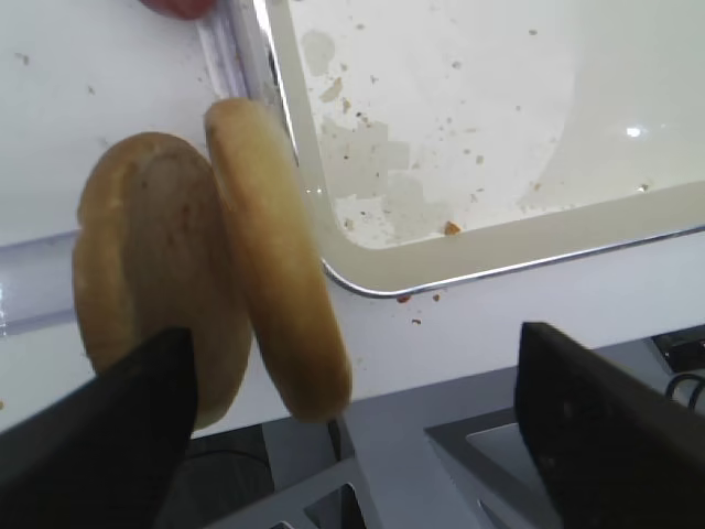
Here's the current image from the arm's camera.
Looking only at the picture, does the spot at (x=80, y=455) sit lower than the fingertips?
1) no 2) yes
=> 2)
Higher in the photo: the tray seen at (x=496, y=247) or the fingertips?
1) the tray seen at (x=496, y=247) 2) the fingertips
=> 1)
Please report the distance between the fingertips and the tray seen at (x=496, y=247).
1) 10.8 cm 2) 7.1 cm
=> 1)
